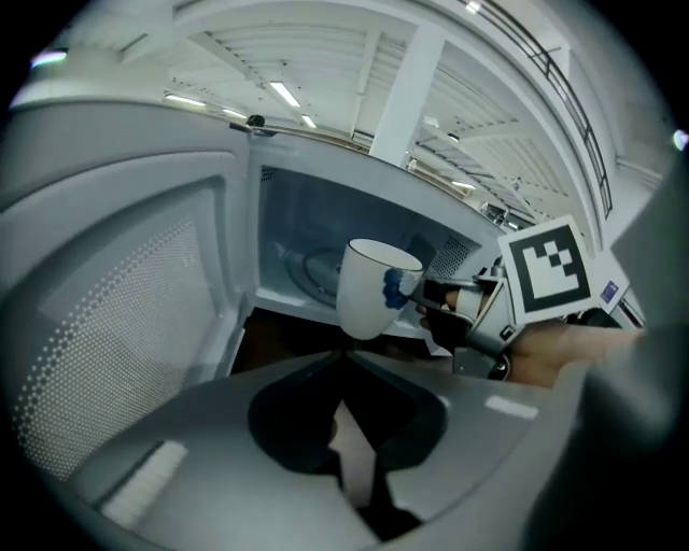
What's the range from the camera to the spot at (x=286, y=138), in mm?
108 mm

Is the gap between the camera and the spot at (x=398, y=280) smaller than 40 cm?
Yes

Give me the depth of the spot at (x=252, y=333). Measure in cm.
20.5 cm

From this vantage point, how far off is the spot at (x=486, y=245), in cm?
16.4 cm

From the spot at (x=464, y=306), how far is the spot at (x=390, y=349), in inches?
6.3 in

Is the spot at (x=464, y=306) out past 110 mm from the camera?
Yes

